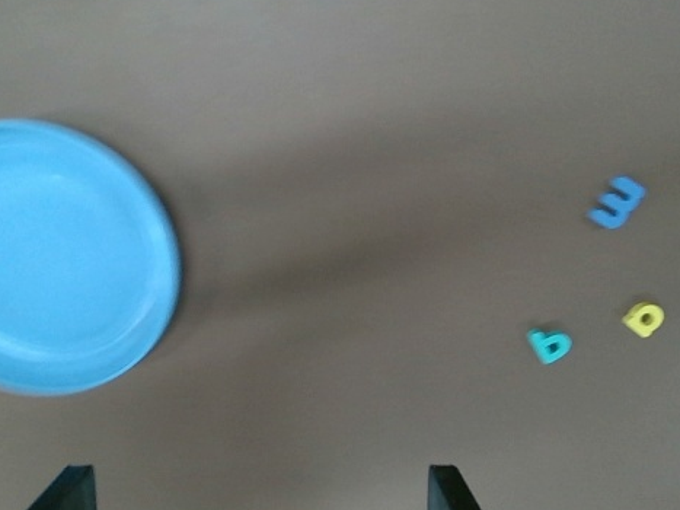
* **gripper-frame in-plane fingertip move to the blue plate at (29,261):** 18.3 cm to the left / 4.3 cm up
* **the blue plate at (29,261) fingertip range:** 30.7 cm
